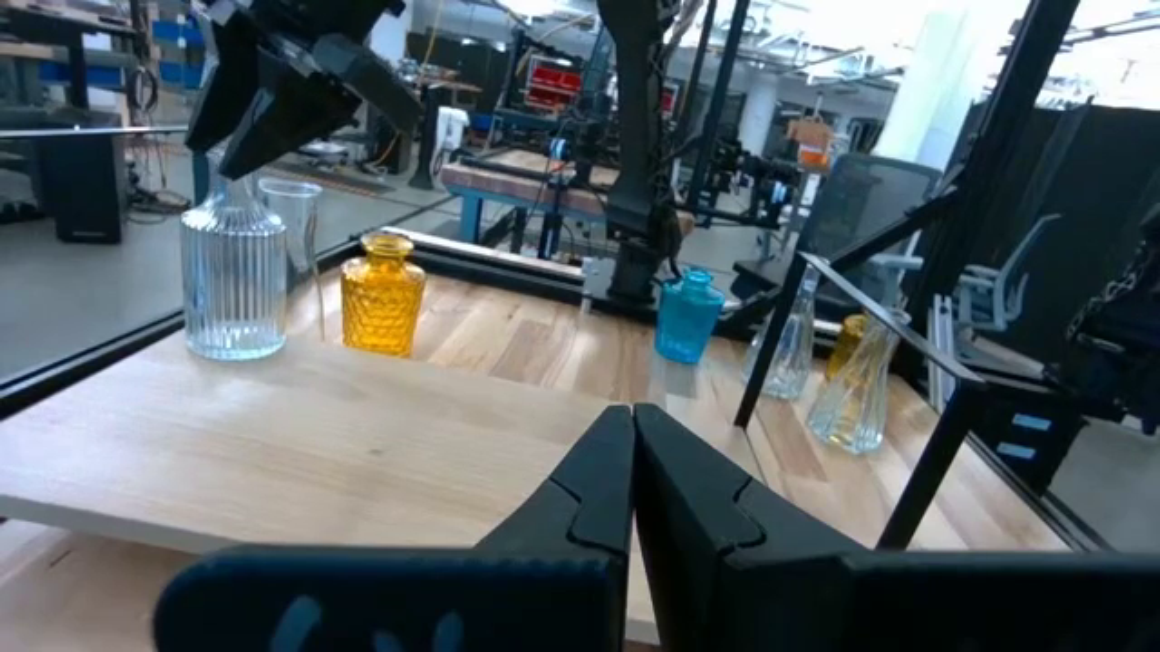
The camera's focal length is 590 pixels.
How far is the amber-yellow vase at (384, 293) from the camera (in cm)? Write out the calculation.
True size ≈ 6.7 cm
Endpoints: (342, 285), (420, 300)
Apparent size = √((420 - 342)² + (300 - 285)²) = 79 px
Depth = focal length · true size / apparent size = 590 · 6.7 / 79 = 50.0 cm
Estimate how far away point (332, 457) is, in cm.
31.1
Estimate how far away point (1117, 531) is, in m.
2.389
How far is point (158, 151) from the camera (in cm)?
352.2
